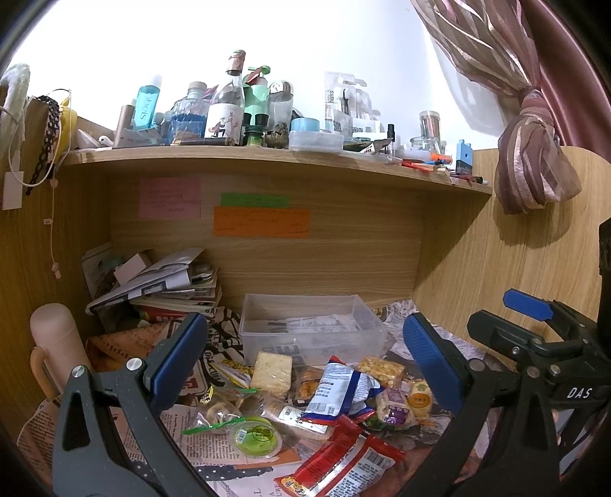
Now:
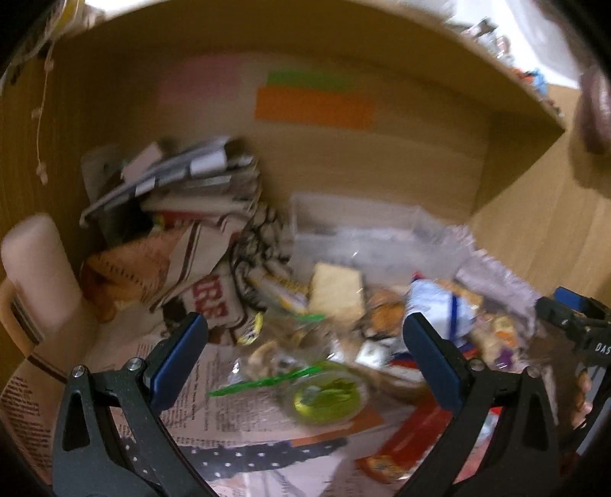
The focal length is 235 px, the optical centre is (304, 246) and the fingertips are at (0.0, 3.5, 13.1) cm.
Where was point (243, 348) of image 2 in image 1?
[203, 406]
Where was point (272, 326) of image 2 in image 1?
[220, 394]
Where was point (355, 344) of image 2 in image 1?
[279, 407]
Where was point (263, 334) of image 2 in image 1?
[215, 398]
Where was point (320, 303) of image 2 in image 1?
[258, 380]
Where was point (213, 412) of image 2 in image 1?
[185, 445]
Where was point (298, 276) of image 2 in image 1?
[248, 360]
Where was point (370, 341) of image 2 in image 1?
[289, 405]
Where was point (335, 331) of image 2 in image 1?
[265, 399]
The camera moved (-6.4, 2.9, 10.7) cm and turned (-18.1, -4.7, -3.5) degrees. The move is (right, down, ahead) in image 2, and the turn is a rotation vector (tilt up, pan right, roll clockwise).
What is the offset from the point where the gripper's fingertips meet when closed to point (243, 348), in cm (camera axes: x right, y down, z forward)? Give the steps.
Match in image 1: (203, 406)
Lens distortion: too large to triangulate
Estimated depth: about 16.6 cm
Right of the camera: about -4.8 cm
Down from the camera: about 7.9 cm
Offset = (right, down, depth) - fingertips = (-4.8, 7.9, 16.6) - (0.0, 3.5, 13.1) = (-4.8, 4.4, 3.5) cm
Between the fingers? no
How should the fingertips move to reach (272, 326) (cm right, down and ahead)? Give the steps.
Match in image 1: (220, 394)
Lens distortion: too large to triangulate
Estimated depth: about 18.3 cm
Right of the camera: about -2.7 cm
Down from the camera: about 6.5 cm
Offset = (right, down, depth) - fingertips = (-2.7, 6.5, 18.3) - (0.0, 3.5, 13.1) = (-2.7, 3.0, 5.2) cm
Between the fingers? no
